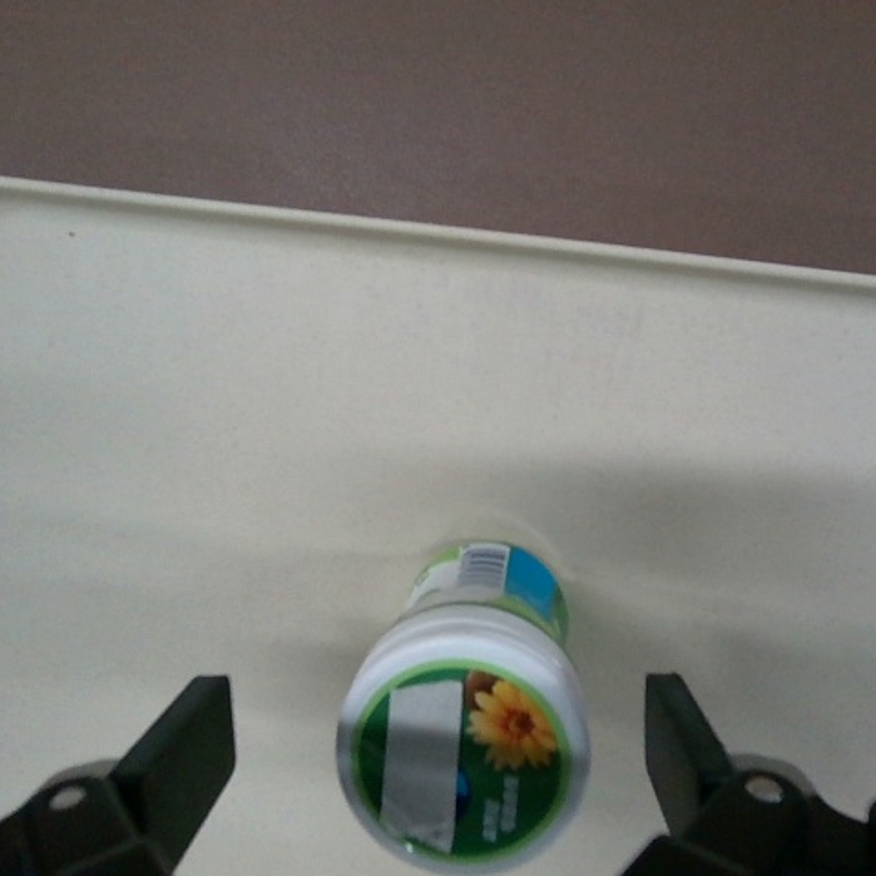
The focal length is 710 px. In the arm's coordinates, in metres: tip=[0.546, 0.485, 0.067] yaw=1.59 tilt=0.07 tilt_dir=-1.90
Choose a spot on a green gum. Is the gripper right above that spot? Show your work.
Green gum: pixel (464, 749)
Spot straight below the gripper: (442, 680)
Gap right in the picture ≈ 0.006 m
Gap up in the picture ≈ -0.012 m
Picture right, in the arm's axes = (cos(yaw), sin(yaw)) = (cos(1.59), sin(1.59)) = (-0.019, 1.000)
Picture up, in the arm's axes = (-sin(yaw), cos(yaw)) = (-1.000, -0.019)
Move = gap right * picture right + gap up * picture up = 0.006 * (-0.019, 1.000) + (-0.012) * (-1.000, -0.019) = (0.012, 0.006) m
Goal = tip + move = (0.546, 0.485) + (0.012, 0.006) = (0.558, 0.491) m
Length of the move = sqrt(0.012^2 + 0.006^2) = 0.013 m
Lined up (within 0.02 m)? 0.013 < 0.02, so yes
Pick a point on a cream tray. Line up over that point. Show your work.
Cream tray: pixel (170, 365)
Spot straight below the gripper: (442, 680)
Gap right in the picture ≈ -0.099 m
Gap up in the picture ≈ 0.072 m
Picture right, in the arm's axes = (cos(yaw), sin(yaw)) = (cos(1.59), sin(1.59)) = (-0.019, 1.000)
Picture up, in the arm's axes = (-sin(yaw), cos(yaw)) = (-1.000, -0.019)
Move = gap right * picture right + gap up * picture up = -0.099 * (-0.019, 1.000) + 0.072 * (-1.000, -0.019) = (-0.070, -0.100) m
Goal = tip + move = (0.546, 0.485) + (-0.070, -0.100) = (0.476, 0.385) m
Length of the move = sqrt((-0.070)^2 + (-0.100)^2) = 0.122 m
Lined up before moving (within 0.02 m)? 0.122 >= 0.02, so no
